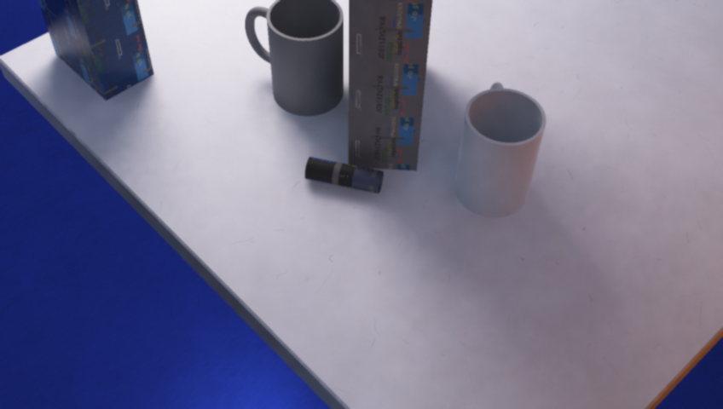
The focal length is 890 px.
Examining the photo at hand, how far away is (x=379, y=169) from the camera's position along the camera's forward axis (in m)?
0.834

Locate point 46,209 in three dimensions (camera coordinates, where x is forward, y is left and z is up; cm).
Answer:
(168.1, 59.8, -0.9)

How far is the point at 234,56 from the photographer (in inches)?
36.68

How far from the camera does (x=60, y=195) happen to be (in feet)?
5.588

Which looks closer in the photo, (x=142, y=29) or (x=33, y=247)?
(x=142, y=29)

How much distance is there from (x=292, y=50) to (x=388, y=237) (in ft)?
0.636

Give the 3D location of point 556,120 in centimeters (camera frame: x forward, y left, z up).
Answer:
(87.8, -19.3, 8.3)

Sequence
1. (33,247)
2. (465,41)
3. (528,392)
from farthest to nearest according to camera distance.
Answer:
(33,247) → (465,41) → (528,392)

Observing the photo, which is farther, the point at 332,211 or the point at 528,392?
the point at 332,211

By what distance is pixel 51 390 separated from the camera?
56.77 inches

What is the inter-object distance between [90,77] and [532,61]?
453 millimetres

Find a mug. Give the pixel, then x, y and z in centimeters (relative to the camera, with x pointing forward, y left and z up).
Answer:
(303, 60), at (82.1, 5.4, 13.3)

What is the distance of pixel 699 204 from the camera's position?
813 millimetres

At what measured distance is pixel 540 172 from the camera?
83.4 centimetres

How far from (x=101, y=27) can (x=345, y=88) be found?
0.244m

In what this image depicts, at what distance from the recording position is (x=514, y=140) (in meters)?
0.806

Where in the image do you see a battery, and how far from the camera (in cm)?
(344, 175), 80.4 cm

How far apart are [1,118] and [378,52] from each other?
134.5 cm

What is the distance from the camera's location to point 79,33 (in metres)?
0.834
